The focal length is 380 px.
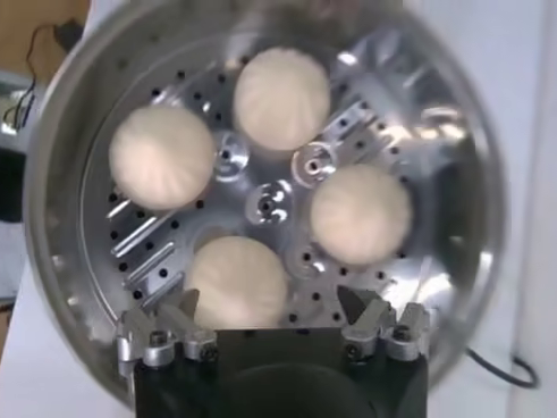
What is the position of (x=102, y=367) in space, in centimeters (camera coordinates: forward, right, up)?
(20.1, -9.8, -8.8)

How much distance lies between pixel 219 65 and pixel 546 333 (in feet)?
1.561

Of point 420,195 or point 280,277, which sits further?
point 420,195

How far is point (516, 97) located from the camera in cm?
51.3

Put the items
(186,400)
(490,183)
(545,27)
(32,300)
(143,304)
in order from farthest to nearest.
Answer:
(545,27) → (32,300) → (143,304) → (490,183) → (186,400)

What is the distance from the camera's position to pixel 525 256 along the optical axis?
1.590 feet

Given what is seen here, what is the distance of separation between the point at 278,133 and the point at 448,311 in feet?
0.536

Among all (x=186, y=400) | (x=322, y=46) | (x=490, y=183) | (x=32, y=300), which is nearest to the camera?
(x=186, y=400)

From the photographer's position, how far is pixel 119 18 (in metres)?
0.227

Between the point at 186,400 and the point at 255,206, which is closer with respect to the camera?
the point at 186,400

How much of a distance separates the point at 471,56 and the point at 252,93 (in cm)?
39.4

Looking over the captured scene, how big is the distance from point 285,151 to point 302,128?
0.079 feet

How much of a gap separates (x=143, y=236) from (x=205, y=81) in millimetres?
135

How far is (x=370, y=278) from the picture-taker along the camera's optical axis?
30.3 cm

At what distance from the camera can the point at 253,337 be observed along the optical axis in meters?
0.162

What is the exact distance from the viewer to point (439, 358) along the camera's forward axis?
227 millimetres

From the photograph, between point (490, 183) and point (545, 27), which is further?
point (545, 27)

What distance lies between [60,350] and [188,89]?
12.60 inches

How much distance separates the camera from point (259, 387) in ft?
0.423

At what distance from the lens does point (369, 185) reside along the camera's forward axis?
0.265 m

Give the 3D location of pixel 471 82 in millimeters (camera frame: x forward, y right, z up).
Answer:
(243, 122, 80)

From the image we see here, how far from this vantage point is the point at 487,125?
242mm

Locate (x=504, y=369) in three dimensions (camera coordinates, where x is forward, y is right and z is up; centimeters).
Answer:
(46.9, 27.9, -19.9)
